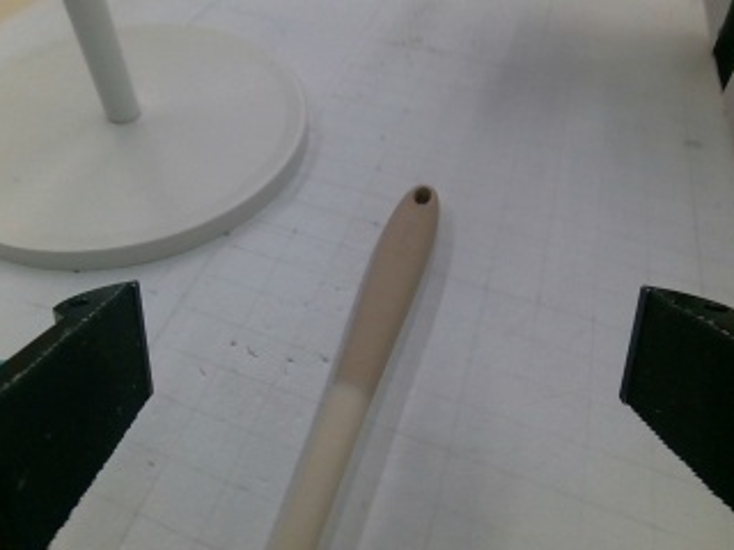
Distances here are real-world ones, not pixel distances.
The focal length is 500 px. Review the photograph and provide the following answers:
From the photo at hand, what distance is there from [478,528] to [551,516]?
0.026 meters

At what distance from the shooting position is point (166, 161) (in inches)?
10.01

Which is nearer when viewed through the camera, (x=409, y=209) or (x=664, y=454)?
(x=664, y=454)

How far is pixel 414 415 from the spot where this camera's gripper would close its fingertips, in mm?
92

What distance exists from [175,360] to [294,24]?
30.1 centimetres

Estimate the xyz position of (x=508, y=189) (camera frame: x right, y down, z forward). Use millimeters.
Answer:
(78, -48, 283)

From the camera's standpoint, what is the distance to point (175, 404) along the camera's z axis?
18.4 cm

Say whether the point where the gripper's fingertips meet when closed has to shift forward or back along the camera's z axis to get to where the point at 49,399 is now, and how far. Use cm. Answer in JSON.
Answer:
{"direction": "back", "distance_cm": 5.1}

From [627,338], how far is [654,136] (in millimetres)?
167

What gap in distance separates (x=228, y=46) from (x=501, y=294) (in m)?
0.244

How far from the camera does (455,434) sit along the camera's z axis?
0.615 ft

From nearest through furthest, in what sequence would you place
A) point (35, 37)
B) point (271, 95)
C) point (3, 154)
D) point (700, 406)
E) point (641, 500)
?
point (700, 406)
point (641, 500)
point (3, 154)
point (271, 95)
point (35, 37)

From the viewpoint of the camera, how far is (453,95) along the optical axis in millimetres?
341

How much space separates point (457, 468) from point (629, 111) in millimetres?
278

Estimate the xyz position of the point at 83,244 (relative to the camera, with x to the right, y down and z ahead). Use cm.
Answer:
(-12.7, -1.4, 21.4)

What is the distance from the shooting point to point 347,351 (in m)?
0.206

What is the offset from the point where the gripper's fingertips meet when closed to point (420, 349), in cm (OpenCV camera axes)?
(1.9, 2.5, 9.7)

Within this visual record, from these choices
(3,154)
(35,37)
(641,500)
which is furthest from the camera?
(35,37)

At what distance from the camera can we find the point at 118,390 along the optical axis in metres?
0.080

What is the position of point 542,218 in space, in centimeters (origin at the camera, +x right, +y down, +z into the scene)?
(9.2, -3.0, 26.9)

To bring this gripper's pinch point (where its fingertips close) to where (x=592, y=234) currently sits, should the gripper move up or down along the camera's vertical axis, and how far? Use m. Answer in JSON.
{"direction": "up", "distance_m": 0.027}

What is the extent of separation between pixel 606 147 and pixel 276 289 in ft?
0.734

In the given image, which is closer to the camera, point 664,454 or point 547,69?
point 664,454

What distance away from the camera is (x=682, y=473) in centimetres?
18.6

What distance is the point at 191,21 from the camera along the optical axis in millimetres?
375

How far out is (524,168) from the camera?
29.5 centimetres

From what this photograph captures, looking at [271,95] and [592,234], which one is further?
[271,95]
